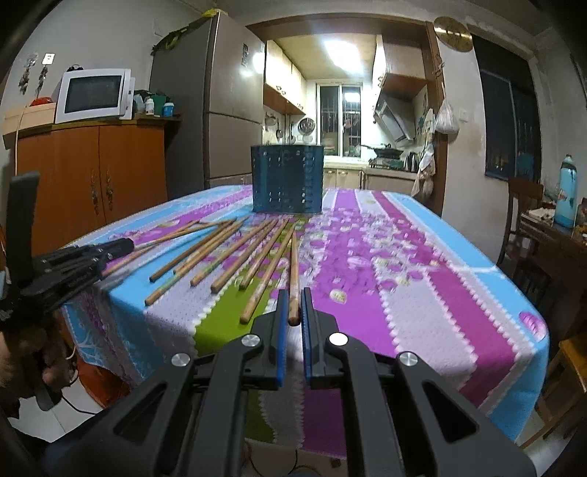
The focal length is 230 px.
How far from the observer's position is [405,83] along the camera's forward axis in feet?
4.792

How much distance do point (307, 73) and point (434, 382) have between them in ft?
12.812

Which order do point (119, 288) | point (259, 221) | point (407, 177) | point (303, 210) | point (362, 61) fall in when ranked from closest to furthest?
1. point (119, 288)
2. point (259, 221)
3. point (303, 210)
4. point (407, 177)
5. point (362, 61)

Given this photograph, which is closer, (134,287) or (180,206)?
(134,287)

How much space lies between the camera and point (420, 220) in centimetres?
42.7

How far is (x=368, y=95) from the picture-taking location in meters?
2.990

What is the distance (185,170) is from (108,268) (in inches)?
40.07

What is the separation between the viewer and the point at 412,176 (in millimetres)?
1576

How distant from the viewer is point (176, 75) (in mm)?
914

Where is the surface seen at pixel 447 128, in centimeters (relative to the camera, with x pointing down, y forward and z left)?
(-76.3, 109.8, -101.7)

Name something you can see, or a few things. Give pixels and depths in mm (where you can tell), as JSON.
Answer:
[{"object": "dark blue perforated utensil holder", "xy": [287, 178], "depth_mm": 414}, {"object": "wooden chopsticks", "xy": [221, 260], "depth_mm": 247}, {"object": "chopstick", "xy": [294, 279]}]

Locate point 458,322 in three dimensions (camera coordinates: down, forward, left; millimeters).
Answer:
(65, 139, -134)

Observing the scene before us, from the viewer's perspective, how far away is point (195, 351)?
0.469 feet

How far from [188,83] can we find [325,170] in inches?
98.83

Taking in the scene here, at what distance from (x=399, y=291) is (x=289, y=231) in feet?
0.645

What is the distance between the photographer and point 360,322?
0.506 feet

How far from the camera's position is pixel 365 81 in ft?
9.475

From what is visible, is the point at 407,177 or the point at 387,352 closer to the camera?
the point at 387,352
